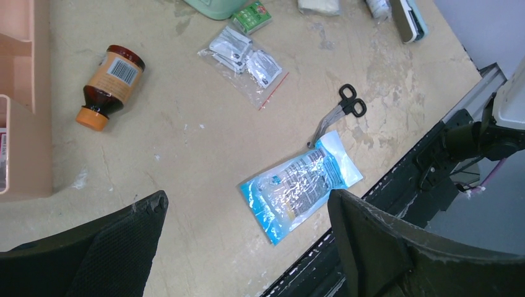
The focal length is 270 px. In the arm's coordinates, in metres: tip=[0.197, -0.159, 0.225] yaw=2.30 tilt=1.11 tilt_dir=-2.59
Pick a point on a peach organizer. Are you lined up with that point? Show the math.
Peach organizer: pixel (24, 13)
Going straight down, the gripper lands at: (205, 209)
Error right in the image ~ -0.214 m
Error up in the image ~ 0.207 m
Image right, in the arm's axes = (cos(yaw), sin(yaw)) = (cos(2.30), sin(2.30)) = (-0.666, 0.746)
Image up, in the arm's axes = (-sin(yaw), cos(yaw)) = (-0.746, -0.666)
Move = error right * image right + error up * image up = -0.214 * (-0.666, 0.746) + 0.207 * (-0.746, -0.666) = (-0.012, -0.298) m
New position = tip + move = (0.197, -0.159) + (-0.012, -0.298) = (0.185, -0.457) m
Length of the move = sqrt((-0.012)**2 + (-0.298)**2) = 0.298 m
Lined up (within 0.02 m)? 0.298 >= 0.02, so no
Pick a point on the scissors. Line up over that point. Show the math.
Scissors: pixel (345, 108)
Going straight down, the gripper lands at: (205, 209)
Error right in the image ~ 0.223 m
Error up in the image ~ 0.171 m
Image right, in the arm's axes = (cos(yaw), sin(yaw)) = (cos(2.30), sin(2.30)) = (-0.666, 0.746)
Image up, in the arm's axes = (-sin(yaw), cos(yaw)) = (-0.746, -0.666)
Move = error right * image right + error up * image up = 0.223 * (-0.666, 0.746) + 0.171 * (-0.746, -0.666) = (-0.276, 0.052) m
New position = tip + move = (0.197, -0.159) + (-0.276, 0.052) = (-0.079, -0.107) m
Length of the move = sqrt((-0.276)**2 + 0.052**2) = 0.281 m
Lined up before the move (within 0.02 m)? 0.281 >= 0.02, so no
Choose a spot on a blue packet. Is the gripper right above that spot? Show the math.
Blue packet: pixel (286, 192)
Going straight down, the gripper lands at: (205, 209)
Error right in the image ~ 0.111 m
Error up in the image ~ 0.025 m
Image right, in the arm's axes = (cos(yaw), sin(yaw)) = (cos(2.30), sin(2.30)) = (-0.666, 0.746)
Image up, in the arm's axes = (-sin(yaw), cos(yaw)) = (-0.746, -0.666)
Move = error right * image right + error up * image up = 0.111 * (-0.666, 0.746) + 0.025 * (-0.746, -0.666) = (-0.093, 0.066) m
New position = tip + move = (0.197, -0.159) + (-0.093, 0.066) = (0.104, -0.093) m
Length of the move = sqrt((-0.093)**2 + 0.066**2) = 0.114 m
Lined up (within 0.02 m)? 0.114 >= 0.02, so no
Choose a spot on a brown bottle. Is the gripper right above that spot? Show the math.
Brown bottle: pixel (108, 89)
Going straight down, the gripper lands at: (205, 209)
Error right in the image ~ -0.119 m
Error up in the image ~ 0.126 m
Image right, in the arm's axes = (cos(yaw), sin(yaw)) = (cos(2.30), sin(2.30)) = (-0.666, 0.746)
Image up, in the arm's axes = (-sin(yaw), cos(yaw)) = (-0.746, -0.666)
Move = error right * image right + error up * image up = -0.119 * (-0.666, 0.746) + 0.126 * (-0.746, -0.666) = (-0.015, -0.173) m
New position = tip + move = (0.197, -0.159) + (-0.015, -0.173) = (0.182, -0.332) m
Length of the move = sqrt((-0.015)**2 + (-0.173)**2) = 0.174 m
Lined up (within 0.02 m)? 0.174 >= 0.02, so no
